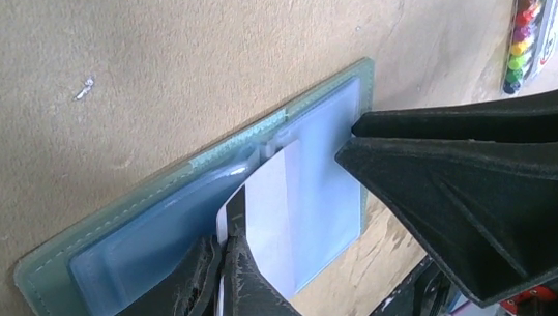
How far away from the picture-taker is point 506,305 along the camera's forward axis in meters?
0.178

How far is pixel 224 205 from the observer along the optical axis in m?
0.153

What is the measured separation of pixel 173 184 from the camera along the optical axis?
138 millimetres

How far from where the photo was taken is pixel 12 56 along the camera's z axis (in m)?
0.091

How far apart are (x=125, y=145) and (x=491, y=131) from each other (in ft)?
0.442

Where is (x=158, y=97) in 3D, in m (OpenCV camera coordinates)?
(-0.034, -0.017, 0.123)

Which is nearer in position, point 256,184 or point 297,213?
point 256,184

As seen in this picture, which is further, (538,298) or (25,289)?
(538,298)

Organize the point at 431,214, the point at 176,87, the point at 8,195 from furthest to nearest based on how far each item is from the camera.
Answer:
the point at 431,214 → the point at 176,87 → the point at 8,195

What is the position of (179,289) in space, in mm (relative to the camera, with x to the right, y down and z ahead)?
(-21, 28, 92)

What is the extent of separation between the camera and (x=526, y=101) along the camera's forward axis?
0.175m

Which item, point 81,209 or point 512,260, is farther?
point 512,260

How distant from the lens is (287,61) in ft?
0.519

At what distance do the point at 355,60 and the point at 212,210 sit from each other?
89 mm

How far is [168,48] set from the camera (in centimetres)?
11.9

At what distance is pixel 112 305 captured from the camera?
13.3 centimetres

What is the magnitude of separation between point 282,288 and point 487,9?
0.208m

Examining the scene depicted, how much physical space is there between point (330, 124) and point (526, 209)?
77 millimetres

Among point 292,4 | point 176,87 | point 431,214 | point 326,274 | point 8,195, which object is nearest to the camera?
point 8,195

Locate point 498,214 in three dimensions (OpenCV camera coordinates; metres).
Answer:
(0.078, 0.020, 0.163)

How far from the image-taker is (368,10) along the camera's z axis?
0.605ft

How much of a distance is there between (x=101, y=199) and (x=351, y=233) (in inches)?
5.99

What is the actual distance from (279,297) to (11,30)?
0.078 meters
